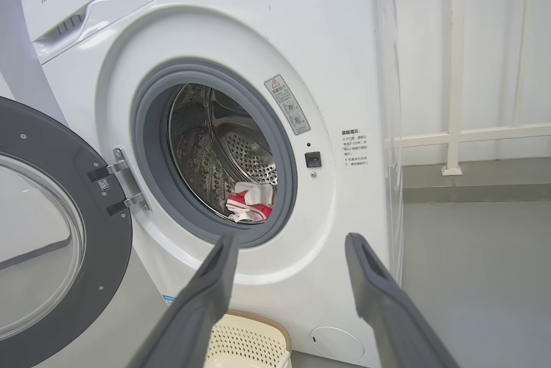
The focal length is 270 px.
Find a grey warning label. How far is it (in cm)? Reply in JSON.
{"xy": [277, 86], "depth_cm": 33.1}
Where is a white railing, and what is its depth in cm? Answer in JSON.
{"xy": [457, 136], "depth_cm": 88.9}
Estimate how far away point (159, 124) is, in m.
0.469
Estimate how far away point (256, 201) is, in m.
0.565
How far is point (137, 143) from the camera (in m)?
0.475
